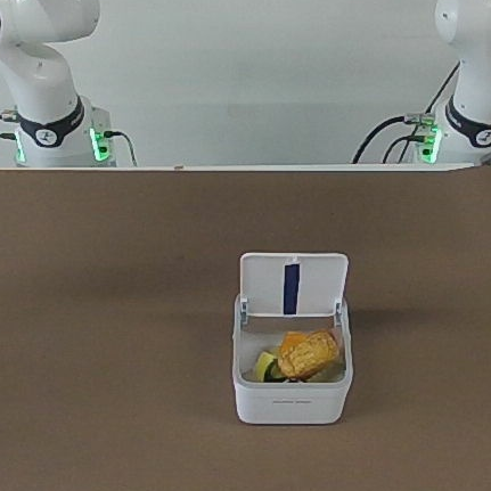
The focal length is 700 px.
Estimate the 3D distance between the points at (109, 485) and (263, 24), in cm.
125.0
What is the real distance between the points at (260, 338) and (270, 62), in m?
1.039
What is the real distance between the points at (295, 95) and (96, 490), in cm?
132.8
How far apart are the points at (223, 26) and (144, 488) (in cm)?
123.3
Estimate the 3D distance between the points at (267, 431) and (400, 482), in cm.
18.7
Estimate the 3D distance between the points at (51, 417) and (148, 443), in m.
0.140
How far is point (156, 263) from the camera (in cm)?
111.1
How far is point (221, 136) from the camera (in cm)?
200.6
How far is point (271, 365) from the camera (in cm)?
88.8
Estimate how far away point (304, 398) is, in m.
0.890
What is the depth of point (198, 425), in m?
0.948
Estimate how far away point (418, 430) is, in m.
0.953
